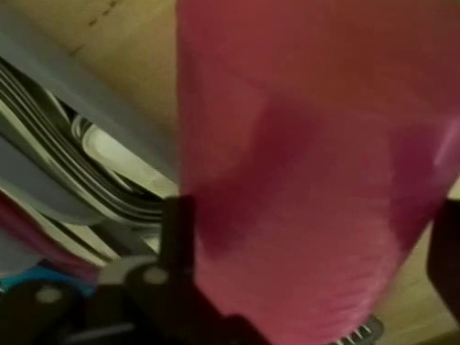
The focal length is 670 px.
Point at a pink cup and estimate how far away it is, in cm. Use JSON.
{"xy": [344, 143], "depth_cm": 12.2}
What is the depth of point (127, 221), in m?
0.34
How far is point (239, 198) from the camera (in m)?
0.14
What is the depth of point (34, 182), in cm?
31.1
